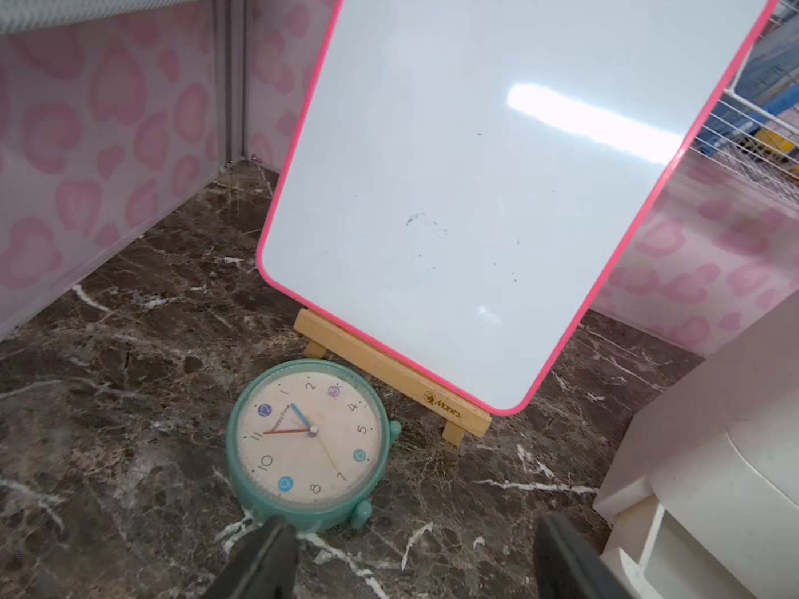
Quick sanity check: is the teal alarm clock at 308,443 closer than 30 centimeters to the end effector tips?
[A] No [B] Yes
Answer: B
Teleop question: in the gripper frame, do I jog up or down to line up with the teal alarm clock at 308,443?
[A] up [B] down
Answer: B
